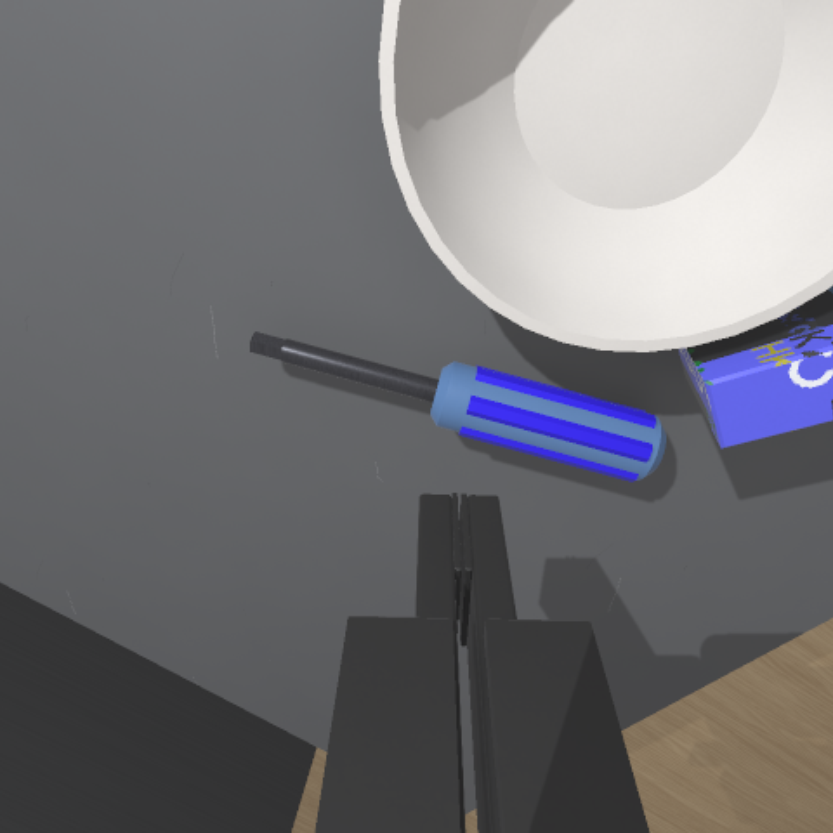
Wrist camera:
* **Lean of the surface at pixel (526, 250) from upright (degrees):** 39
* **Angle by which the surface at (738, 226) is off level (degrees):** 45
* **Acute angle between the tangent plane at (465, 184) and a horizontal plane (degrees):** 52
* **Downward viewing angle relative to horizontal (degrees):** 57
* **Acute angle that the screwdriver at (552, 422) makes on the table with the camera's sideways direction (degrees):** 12
